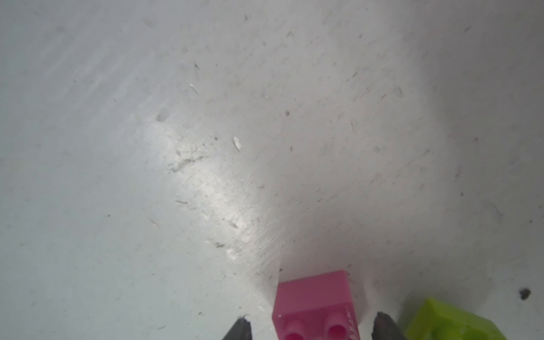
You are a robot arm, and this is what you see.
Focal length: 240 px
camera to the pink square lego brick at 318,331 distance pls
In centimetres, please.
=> 9.0cm
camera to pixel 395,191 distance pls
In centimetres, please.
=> 9.2cm
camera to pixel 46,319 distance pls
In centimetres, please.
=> 12.1cm
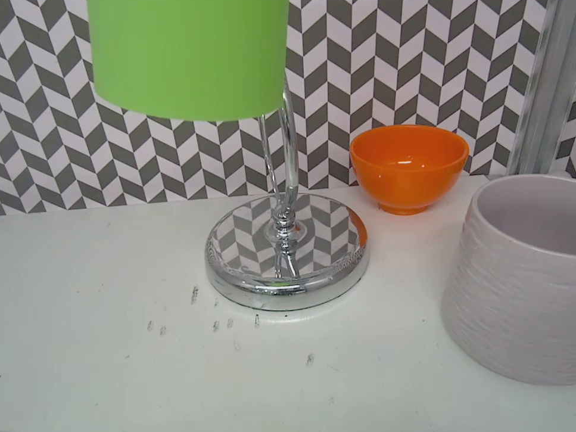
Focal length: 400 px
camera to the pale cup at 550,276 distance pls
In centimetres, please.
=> 21.7cm
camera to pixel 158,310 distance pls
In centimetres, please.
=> 31.5cm
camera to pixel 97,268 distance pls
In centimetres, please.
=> 36.3cm
